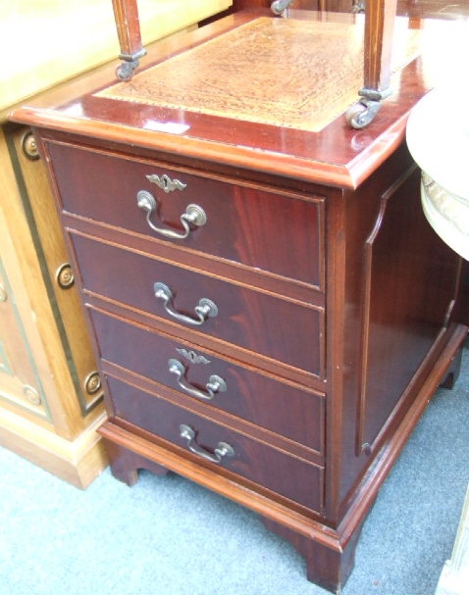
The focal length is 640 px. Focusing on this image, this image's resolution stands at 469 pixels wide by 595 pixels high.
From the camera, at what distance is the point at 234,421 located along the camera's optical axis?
0.92m

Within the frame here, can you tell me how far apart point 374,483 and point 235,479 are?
21cm

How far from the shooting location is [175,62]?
2.97ft

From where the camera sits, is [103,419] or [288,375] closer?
[288,375]

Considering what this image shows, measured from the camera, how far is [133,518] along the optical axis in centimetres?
113

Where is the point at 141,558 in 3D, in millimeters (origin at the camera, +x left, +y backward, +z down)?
(154, -1068, 433)

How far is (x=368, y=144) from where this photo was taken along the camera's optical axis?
644mm

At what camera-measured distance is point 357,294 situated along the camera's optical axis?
2.44 feet

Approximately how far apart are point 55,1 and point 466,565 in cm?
107

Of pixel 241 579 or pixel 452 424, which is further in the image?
pixel 452 424

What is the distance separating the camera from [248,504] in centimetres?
98

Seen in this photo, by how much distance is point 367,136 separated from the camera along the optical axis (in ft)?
2.16

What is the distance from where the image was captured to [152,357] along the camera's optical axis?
96cm

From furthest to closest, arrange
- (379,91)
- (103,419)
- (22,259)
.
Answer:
1. (103,419)
2. (22,259)
3. (379,91)

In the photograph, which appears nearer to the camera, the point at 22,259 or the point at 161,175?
the point at 161,175

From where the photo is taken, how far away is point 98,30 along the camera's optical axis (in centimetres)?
95

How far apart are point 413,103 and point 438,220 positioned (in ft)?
0.54

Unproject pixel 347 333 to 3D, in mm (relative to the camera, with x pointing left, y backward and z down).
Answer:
(-132, -752, 42)

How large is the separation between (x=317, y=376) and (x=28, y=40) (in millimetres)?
623

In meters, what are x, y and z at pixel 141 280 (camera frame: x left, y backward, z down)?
(0.13, -0.87, -0.02)

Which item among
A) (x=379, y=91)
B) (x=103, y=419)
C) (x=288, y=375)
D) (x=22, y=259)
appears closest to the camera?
(x=379, y=91)

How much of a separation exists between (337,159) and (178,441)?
60 centimetres

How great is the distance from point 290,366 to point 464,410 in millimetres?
625
